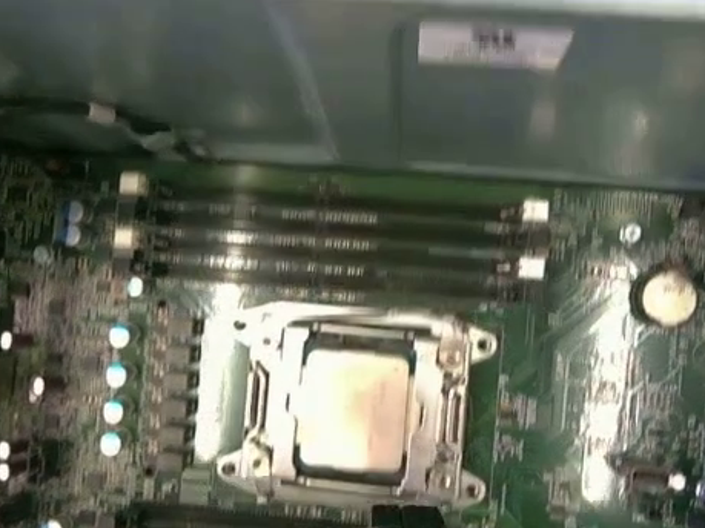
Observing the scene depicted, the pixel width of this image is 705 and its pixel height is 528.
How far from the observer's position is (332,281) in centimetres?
23.7

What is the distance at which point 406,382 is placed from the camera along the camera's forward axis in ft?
0.741

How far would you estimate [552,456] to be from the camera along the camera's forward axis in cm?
22.8

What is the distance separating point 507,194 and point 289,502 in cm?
14.6

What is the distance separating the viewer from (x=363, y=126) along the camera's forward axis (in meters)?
0.191

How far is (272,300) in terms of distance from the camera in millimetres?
239

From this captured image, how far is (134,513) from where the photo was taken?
22.7 centimetres

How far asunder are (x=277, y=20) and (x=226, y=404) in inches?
6.11

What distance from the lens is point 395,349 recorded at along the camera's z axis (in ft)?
0.754

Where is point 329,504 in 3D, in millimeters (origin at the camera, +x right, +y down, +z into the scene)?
(-9, 93, 230)

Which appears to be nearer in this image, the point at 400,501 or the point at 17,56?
the point at 17,56

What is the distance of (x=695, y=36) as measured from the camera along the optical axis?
0.116 m

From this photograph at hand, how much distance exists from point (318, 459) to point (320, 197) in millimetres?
101

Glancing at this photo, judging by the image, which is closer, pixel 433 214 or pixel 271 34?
pixel 271 34

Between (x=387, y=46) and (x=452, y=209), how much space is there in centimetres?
10.9

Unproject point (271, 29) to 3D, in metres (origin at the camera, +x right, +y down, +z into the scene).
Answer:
(-0.017, -0.050, 0.133)

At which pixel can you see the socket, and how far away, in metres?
(350, 405), 0.226 metres

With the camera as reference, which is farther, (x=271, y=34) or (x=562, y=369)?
(x=562, y=369)
